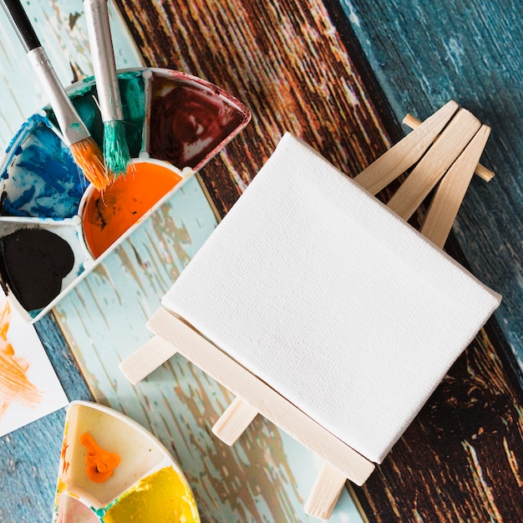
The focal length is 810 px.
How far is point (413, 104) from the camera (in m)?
0.317
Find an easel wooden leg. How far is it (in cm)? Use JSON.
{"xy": [146, 359], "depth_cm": 29.4}
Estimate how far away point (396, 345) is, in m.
0.269
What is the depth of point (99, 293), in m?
0.322
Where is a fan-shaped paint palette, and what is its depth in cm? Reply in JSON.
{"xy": [118, 473], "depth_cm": 31.7}
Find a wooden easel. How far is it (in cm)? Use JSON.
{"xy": [431, 168], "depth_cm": 29.0}
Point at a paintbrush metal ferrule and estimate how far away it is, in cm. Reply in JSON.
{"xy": [58, 98], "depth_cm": 29.2}
